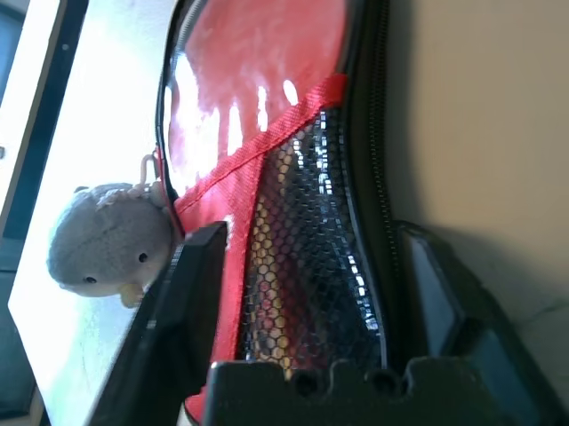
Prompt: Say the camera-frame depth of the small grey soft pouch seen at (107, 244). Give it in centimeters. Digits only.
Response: 21.7

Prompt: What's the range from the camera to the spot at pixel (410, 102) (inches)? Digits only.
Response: 5.4

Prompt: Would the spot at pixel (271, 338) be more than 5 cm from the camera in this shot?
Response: Yes.

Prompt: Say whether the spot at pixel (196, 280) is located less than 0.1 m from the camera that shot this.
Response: Yes.

